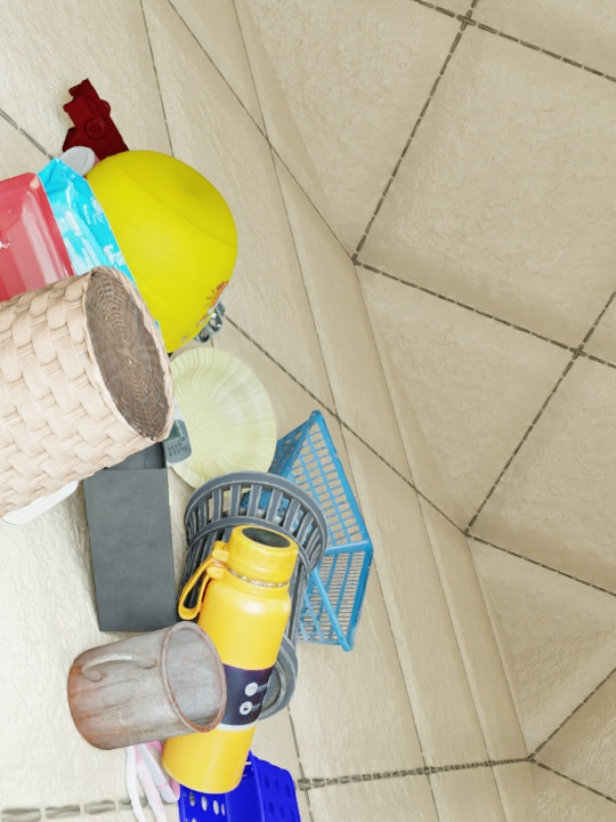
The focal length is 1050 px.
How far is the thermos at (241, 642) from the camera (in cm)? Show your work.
Edges: (254, 524), (189, 790)
True size across the view ≈ 24.2 cm
Apparent size = √((254 - 189)² + (790 - 524)²) = 274 px
Depth = focal length × true size / apparent size = 1050 × 24.2 / 274 = 92.7 cm
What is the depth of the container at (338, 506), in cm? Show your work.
Edges: (311, 412), (352, 648)
True size across the view ≈ 35.0 cm
Apparent size = √((352 - 311)² + (648 - 412)²) = 240 px
Depth = focal length × true size / apparent size = 1050 × 35.0 / 240 = 153.1 cm
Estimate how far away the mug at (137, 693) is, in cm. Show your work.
Edges: (67, 701), (223, 669)
True size across the view ≈ 13.2 cm
Apparent size = √((223 - 67)² + (701 - 669)²) = 159 px
Depth = focal length × true size / apparent size = 1050 × 13.2 / 159 = 87.2 cm
